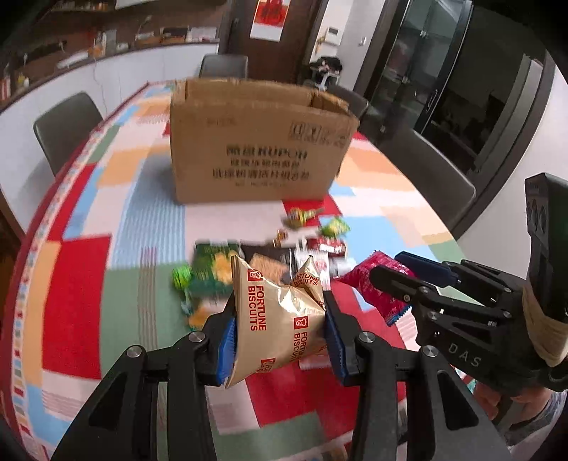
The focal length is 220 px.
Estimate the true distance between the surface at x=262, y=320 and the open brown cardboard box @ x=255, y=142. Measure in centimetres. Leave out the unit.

21.0

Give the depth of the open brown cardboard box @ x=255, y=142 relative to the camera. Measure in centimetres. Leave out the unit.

23.6

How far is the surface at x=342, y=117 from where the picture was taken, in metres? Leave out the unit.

0.230

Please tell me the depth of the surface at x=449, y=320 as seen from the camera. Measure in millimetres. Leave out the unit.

87

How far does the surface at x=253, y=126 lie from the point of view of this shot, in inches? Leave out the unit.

8.6

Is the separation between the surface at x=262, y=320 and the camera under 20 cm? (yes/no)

Yes

